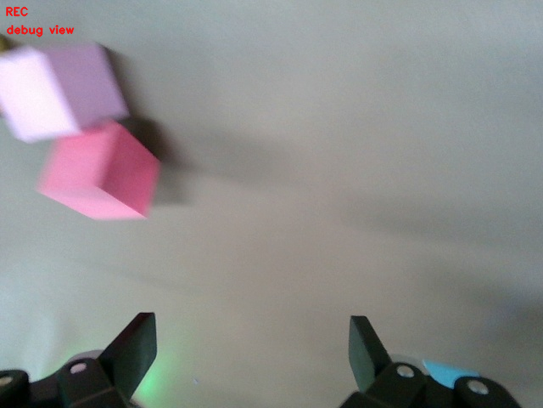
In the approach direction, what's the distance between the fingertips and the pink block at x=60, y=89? approximately 8.6 cm
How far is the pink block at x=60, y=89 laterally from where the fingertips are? left: 14.6 cm
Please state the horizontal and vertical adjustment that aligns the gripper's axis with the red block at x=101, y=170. left: 12.5 cm, up: 8.3 cm
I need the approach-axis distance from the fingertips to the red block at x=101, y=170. approximately 9.8 cm
